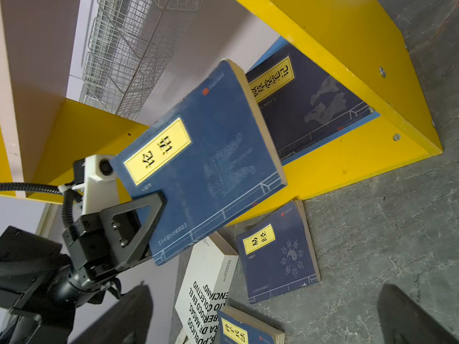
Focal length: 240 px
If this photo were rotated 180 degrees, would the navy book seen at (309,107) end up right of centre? No
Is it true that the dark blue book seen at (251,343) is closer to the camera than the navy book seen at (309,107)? No
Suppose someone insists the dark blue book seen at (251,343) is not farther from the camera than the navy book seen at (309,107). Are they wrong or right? Wrong
